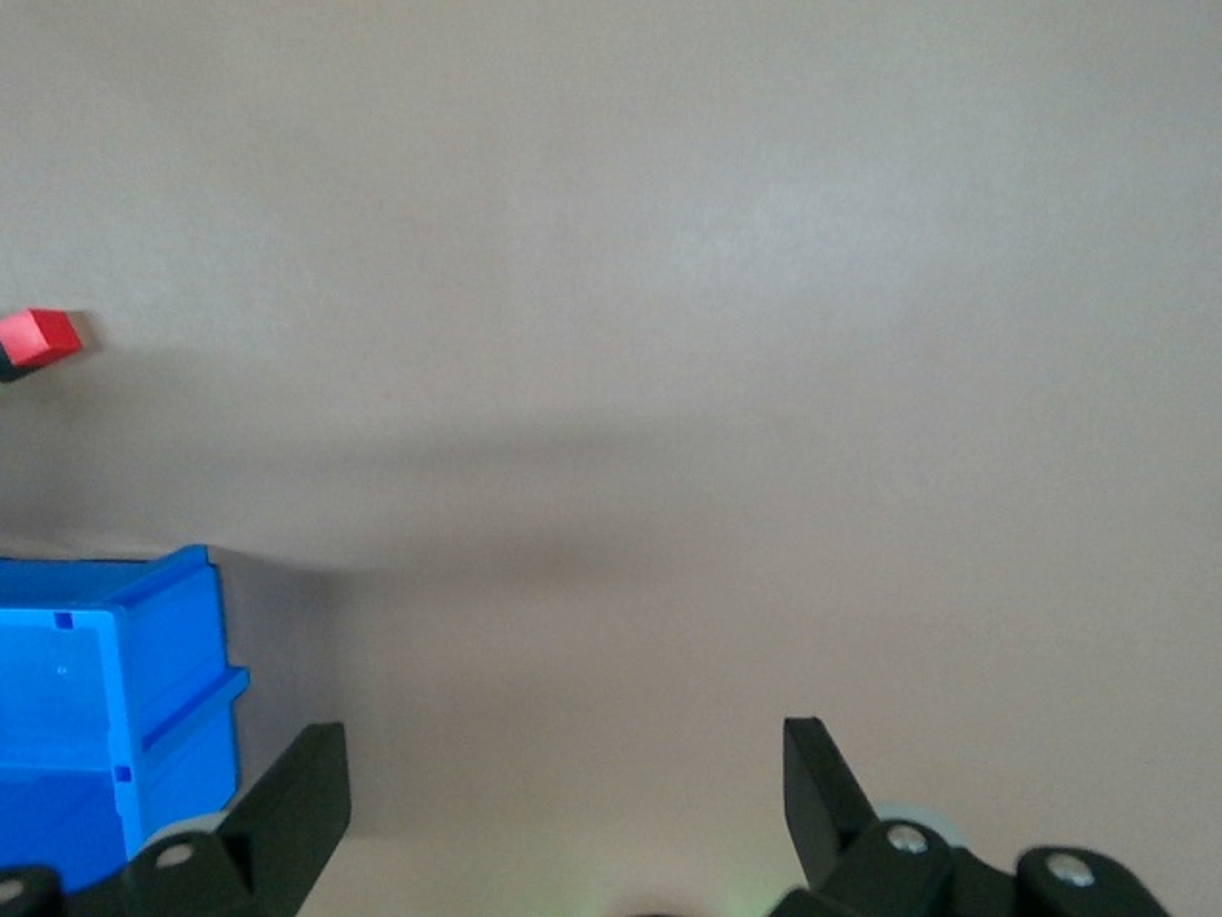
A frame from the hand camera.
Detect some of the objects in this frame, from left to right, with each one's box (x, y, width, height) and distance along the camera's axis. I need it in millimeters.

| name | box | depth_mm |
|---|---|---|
| blue plastic bin | [0, 546, 248, 344] | 510 |
| red block | [0, 309, 82, 58] | 592 |

